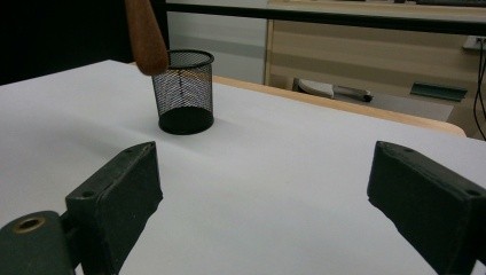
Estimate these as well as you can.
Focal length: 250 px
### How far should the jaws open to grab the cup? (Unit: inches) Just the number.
2.9

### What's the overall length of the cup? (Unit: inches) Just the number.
4.9

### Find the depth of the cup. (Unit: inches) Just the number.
12.5

